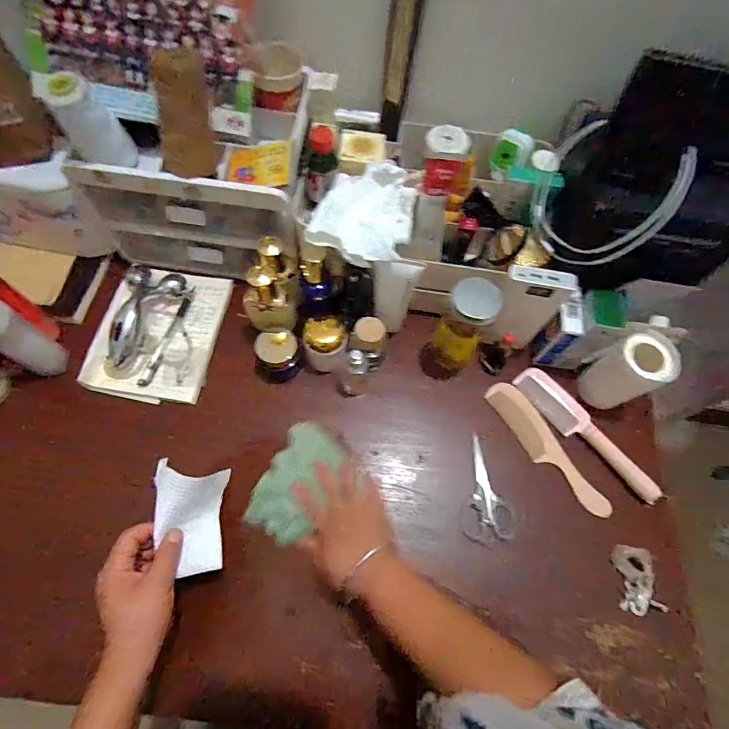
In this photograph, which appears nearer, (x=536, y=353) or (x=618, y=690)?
(x=618, y=690)

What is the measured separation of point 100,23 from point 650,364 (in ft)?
2.389

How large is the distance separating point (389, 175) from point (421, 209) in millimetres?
59

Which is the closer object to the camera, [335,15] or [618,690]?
[618,690]

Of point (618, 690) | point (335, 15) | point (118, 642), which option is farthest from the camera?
point (335, 15)

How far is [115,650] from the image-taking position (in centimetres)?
35.2

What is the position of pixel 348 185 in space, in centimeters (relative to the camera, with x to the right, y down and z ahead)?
(-1.9, -21.7, 50.9)

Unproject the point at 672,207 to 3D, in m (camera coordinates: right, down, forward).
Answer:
(0.315, -0.161, 0.431)

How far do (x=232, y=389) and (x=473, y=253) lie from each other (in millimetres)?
377

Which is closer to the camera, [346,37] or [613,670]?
[613,670]

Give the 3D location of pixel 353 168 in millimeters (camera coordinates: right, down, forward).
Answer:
(-14, -254, 544)

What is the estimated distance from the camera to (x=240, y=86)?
0.485m

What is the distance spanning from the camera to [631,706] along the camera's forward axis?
452 mm

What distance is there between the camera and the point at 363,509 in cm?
49.1

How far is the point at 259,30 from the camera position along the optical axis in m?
0.474

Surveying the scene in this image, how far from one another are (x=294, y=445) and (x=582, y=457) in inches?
15.07

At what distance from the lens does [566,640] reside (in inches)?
19.19

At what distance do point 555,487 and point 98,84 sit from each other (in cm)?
71.3

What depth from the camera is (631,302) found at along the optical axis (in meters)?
0.524

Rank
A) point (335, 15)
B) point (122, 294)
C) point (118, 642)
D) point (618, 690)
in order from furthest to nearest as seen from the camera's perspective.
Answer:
1. point (122, 294)
2. point (335, 15)
3. point (618, 690)
4. point (118, 642)

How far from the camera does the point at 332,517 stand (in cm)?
48.7

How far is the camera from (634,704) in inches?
17.84

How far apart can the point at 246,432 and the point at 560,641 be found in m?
0.454
